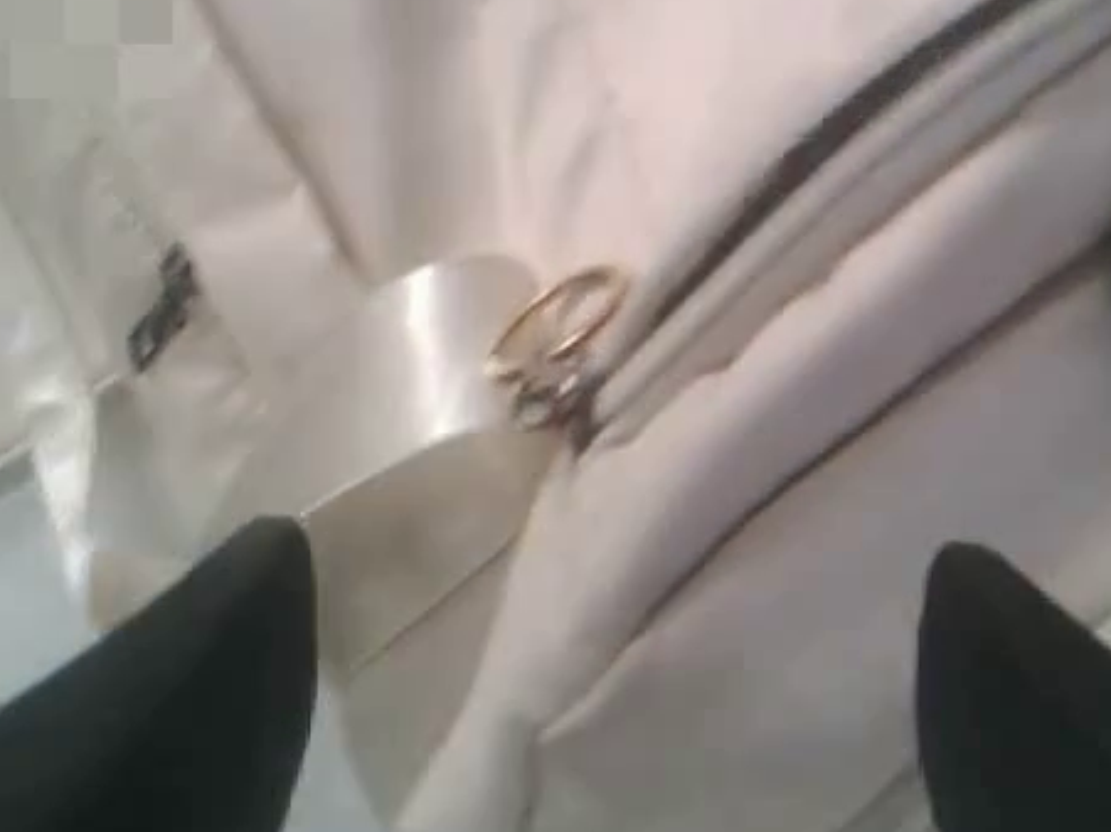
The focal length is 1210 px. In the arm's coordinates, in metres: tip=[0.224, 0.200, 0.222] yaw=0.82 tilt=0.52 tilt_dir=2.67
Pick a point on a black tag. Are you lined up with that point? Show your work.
Black tag: at (168, 316)
Spot straight below the gripper: (667, 581)
Error right in the image: about -0.139 m
Error up in the image: about 0.054 m
Image right, in the arm's axes = (cos(yaw), sin(yaw)) = (cos(0.82), sin(0.82)) = (0.682, 0.731)
Image up, in the arm's axes = (-sin(yaw), cos(yaw)) = (-0.731, 0.682)
Move = error right * image right + error up * image up = -0.139 * (0.682, 0.731) + 0.054 * (-0.731, 0.682) = (-0.134, -0.065) m
Goal = tip + move = (0.224, 0.200) + (-0.134, -0.065) = (0.090, 0.135) m
Length of the move = sqrt((-0.134)^2 + (-0.065)^2) = 0.149 m
Lined up (within 0.02 m)? 0.149 >= 0.02, so no
